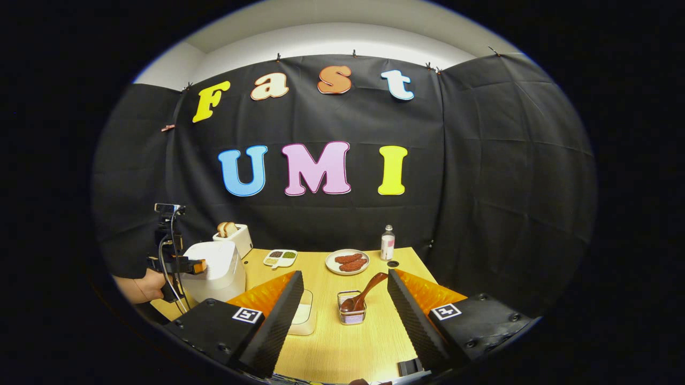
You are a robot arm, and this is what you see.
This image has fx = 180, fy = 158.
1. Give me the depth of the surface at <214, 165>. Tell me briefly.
780 mm.
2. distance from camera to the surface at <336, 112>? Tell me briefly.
Approximately 841 mm.
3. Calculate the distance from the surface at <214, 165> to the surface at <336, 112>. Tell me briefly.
Estimated: 793 mm.
